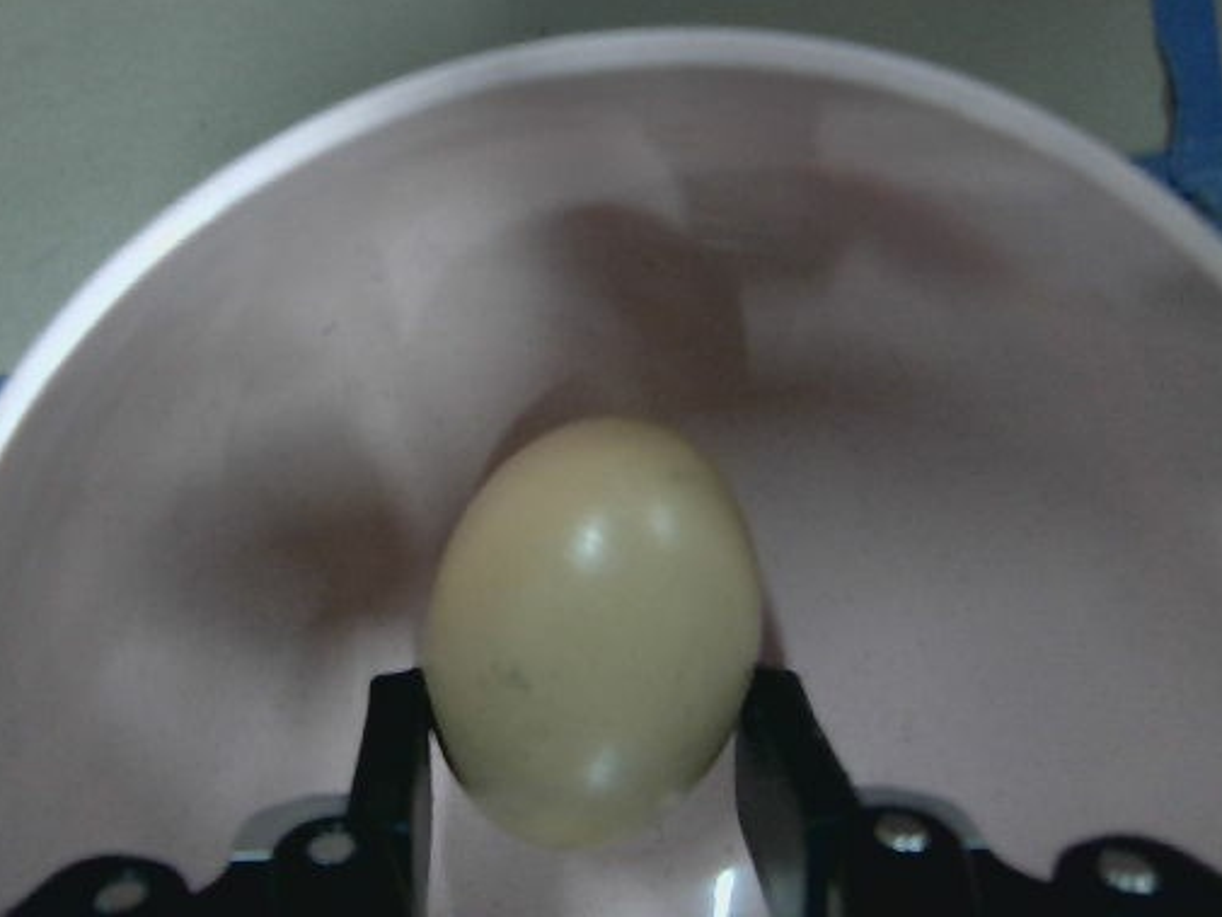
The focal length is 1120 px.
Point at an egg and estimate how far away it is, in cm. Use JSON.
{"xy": [591, 637], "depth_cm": 13.4}
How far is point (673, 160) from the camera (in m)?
0.125
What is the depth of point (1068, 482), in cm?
13.9
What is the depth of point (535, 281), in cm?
15.4
